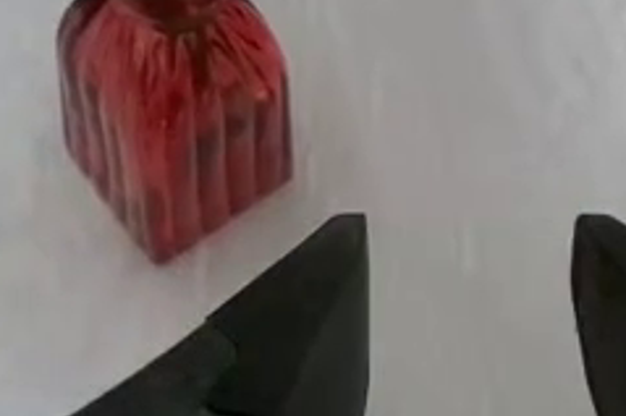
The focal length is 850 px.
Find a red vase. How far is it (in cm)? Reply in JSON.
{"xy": [171, 64], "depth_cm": 20.4}
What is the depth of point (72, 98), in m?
0.225
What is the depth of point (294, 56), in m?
0.295
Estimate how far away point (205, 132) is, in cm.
22.1
